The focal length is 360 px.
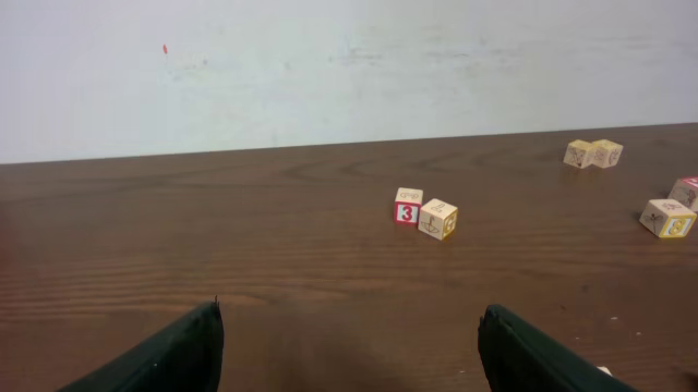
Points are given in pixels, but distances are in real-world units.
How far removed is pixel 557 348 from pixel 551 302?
11.06 inches

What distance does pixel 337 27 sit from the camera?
51.9 centimetres

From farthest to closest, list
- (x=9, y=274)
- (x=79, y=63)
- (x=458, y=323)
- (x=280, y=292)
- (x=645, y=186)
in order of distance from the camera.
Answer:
(x=79, y=63) > (x=645, y=186) > (x=9, y=274) > (x=280, y=292) > (x=458, y=323)

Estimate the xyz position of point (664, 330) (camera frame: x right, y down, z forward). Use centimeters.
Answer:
(24.9, 10.7, 27.9)

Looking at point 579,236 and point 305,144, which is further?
point 305,144

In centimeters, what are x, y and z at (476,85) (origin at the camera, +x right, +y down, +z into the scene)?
(20.6, -18.5, 58.5)

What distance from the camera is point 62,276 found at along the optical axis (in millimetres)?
353

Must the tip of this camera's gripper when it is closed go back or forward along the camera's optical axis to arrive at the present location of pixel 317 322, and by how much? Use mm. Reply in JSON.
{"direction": "forward", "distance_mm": 201}

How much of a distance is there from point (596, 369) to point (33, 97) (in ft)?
2.395

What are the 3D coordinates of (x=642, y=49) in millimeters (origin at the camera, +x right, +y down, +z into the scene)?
(480, -243, 577)

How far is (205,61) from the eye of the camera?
20.76 inches

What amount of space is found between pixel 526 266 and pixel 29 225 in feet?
1.886

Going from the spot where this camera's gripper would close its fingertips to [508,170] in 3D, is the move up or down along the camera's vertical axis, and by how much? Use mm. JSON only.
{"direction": "up", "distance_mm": 73}

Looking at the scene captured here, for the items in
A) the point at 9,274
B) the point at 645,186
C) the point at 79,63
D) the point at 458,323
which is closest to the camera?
the point at 458,323

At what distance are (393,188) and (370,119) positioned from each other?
16.8 cm

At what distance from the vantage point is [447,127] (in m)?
0.621

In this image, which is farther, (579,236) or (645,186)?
(645,186)

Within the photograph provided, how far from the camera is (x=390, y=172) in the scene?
1.721 ft

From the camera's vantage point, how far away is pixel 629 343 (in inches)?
10.64

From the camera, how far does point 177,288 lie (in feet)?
1.099

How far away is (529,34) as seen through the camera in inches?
21.61

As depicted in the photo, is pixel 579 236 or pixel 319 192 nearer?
pixel 579 236

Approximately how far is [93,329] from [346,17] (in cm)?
48.0

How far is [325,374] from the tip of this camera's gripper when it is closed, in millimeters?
188

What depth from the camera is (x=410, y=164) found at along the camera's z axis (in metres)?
0.544

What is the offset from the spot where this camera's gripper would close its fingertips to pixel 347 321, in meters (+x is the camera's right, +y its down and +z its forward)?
(-0.003, 0.071, 0.200)

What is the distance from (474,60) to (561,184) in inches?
9.25
